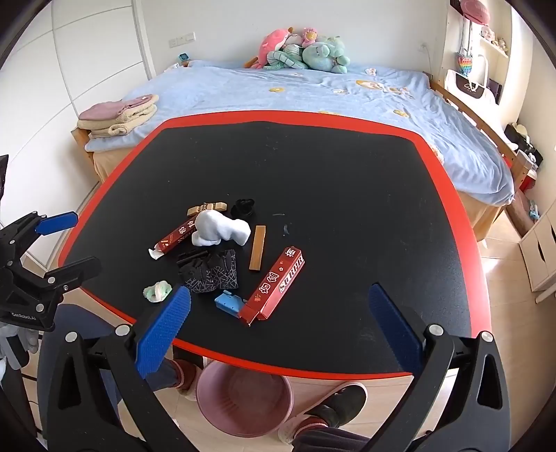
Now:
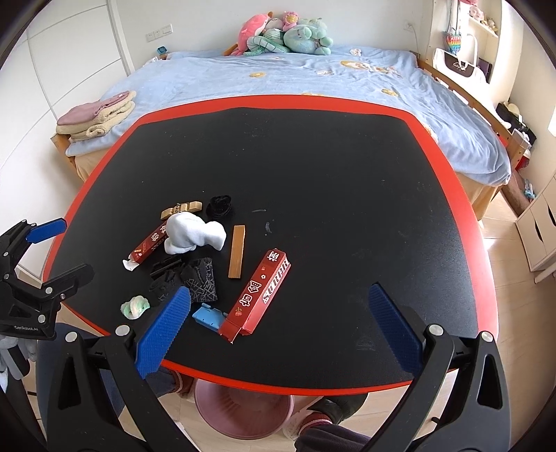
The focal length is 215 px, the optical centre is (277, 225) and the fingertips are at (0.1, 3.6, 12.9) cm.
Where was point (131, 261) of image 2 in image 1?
[156, 250]
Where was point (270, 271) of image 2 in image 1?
[287, 265]
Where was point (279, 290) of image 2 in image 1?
[293, 281]
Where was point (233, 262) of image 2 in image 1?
[254, 256]
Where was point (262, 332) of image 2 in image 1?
[277, 319]
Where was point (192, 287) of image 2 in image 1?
[217, 274]
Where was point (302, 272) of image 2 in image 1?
[314, 270]
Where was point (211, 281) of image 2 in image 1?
[234, 271]
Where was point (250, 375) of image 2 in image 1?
[263, 357]
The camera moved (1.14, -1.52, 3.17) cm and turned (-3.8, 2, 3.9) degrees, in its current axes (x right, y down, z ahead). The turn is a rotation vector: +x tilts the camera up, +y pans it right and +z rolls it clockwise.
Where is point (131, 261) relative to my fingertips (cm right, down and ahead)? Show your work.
Same point in image 1: (156, 250)
Lens distortion: too large to triangulate
Depth ≈ 21.1 cm
Right of the camera ≈ -17.5 cm
Down from the camera ≈ 4.3 cm
Offset = (right, down, depth) − fingertips = (-17.5, 4.3, 21.1) − (0.1, 3.6, 12.9) = (-17.6, 0.7, 8.2) cm
Between the fingers? no
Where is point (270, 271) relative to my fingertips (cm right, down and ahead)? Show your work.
Same point in image 1: (287, 265)
Lens distortion: small
With the camera's turn undone = (287, 265) rotated by (3.8, -2, -3.9) degrees = (282, 250)
Parallax in y = 250 − 271 = -21 px
Pixels from centre = 250 − 225 = 25 px
Depth = (focal length × move down − pixels from centre × move ahead) ÷ parallax = (215 × (-1.52) − 25 × 3.17) ÷ (-21) = (-326.8 − 79.25) ÷ (-21) = -406.05 ÷ (-21) = 19.3 cm
Right of the camera = (x − centre x) × depth ÷ focal length = (270 − 277) × 19.3 ÷ 215 = -0.6 cm
Down from the camera = (y − centre y) × depth ÷ focal length = (271 − 225) × 19.3 ÷ 215 = 4.1 cm
Offset = (right, down, depth) − fingertips = (-0.6, 4.1, 19.3) − (0.1, 3.6, 12.9) = (-0.7, 0.5, 6.4) cm
Between the fingers? no
